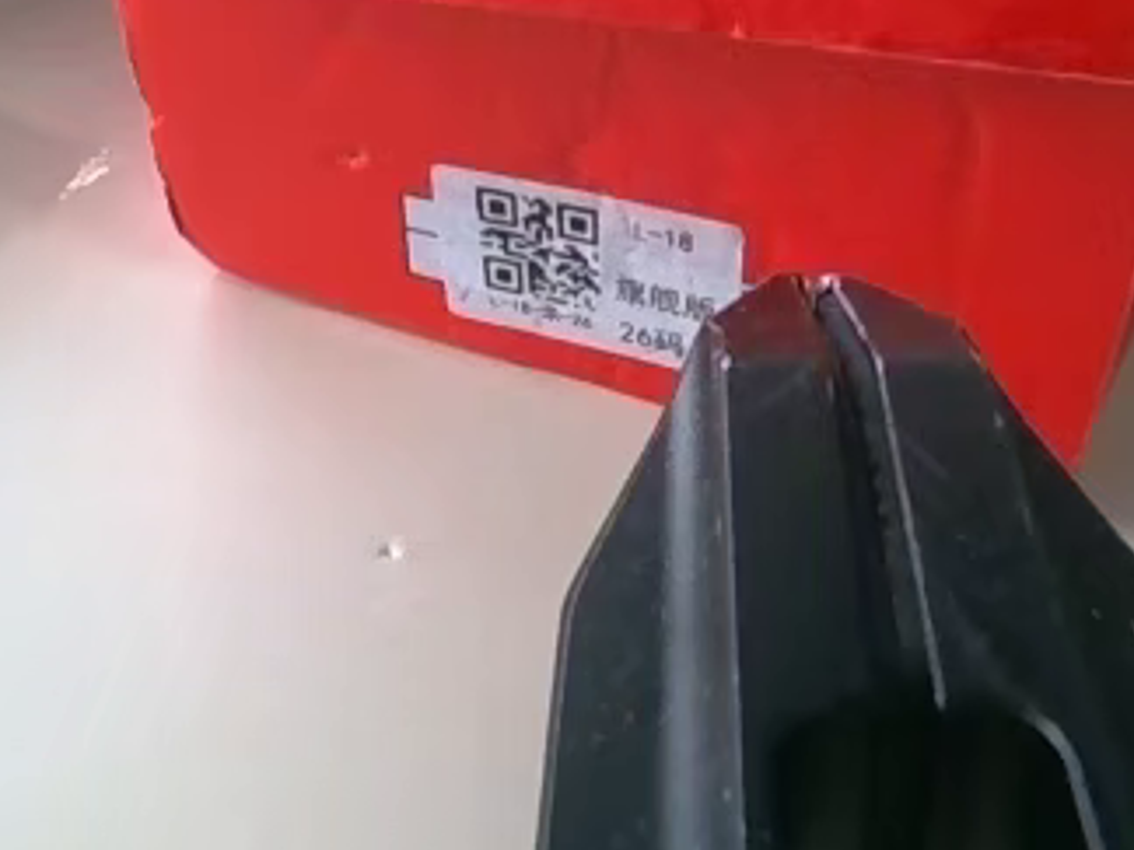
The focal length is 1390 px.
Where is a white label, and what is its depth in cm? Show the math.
Position in the image: (565, 264)
Endpoints: (554, 338), (585, 194)
Size in pixels = sqrt((585 - 554)**2 + (338 - 194)**2) = 147 px
True size ~ 1.8 cm
Distance = focal length * true size / size in pixels = 1390 * 1.8 / 147 = 17.0 cm
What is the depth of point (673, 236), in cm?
15.9
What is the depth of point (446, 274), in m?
0.173
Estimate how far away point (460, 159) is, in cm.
16.1
